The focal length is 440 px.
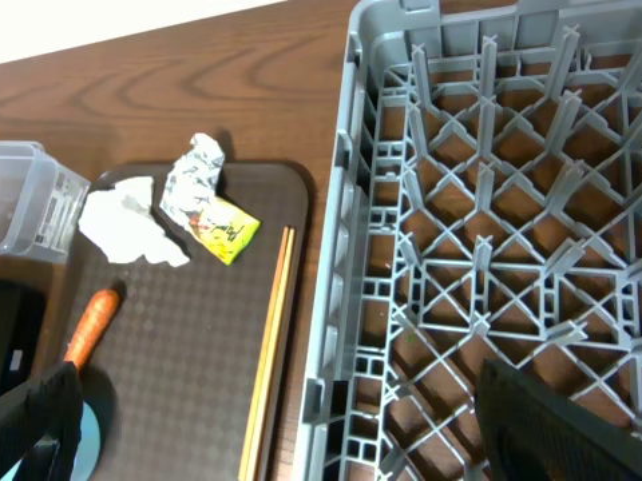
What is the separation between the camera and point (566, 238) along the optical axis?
1.189ft

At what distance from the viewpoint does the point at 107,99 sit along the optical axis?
0.587 meters

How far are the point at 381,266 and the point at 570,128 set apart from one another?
18.2 cm

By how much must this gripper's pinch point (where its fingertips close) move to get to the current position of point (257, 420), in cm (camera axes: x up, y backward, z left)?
(-13.1, -30.0, 5.0)

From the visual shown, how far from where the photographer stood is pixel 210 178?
0.466 metres

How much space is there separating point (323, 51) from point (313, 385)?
372 millimetres

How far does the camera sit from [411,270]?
0.385 metres

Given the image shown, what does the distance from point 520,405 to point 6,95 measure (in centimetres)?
85.1

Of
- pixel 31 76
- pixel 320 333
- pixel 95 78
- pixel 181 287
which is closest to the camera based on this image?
pixel 320 333

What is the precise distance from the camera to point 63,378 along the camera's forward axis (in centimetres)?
8.2

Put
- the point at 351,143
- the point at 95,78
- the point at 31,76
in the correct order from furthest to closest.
the point at 31,76, the point at 95,78, the point at 351,143

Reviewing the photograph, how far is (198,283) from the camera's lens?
1.498 feet

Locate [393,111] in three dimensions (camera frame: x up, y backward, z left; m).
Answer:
(0.128, -0.438, -0.071)

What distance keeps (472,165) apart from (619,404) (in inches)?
8.38

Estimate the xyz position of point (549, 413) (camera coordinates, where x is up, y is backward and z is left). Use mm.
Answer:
(-28, -73, -36)

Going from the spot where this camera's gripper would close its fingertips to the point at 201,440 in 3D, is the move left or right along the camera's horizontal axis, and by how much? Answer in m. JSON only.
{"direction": "left", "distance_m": 0.107}

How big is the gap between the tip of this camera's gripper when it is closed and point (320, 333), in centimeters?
21.5

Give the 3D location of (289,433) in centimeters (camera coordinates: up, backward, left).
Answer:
(-17.4, -38.9, 2.9)

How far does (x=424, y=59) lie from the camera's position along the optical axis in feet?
1.195

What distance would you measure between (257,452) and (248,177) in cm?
27.6

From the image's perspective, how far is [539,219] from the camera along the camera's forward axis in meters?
0.371

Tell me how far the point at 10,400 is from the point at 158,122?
21.01 inches

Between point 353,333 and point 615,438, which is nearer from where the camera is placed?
point 615,438

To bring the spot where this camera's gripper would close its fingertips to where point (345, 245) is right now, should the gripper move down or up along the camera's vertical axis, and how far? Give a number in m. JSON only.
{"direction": "up", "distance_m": 0.031}

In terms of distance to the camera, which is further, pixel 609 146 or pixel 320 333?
pixel 609 146

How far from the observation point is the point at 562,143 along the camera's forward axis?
0.362m

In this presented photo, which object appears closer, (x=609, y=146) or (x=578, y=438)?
(x=578, y=438)
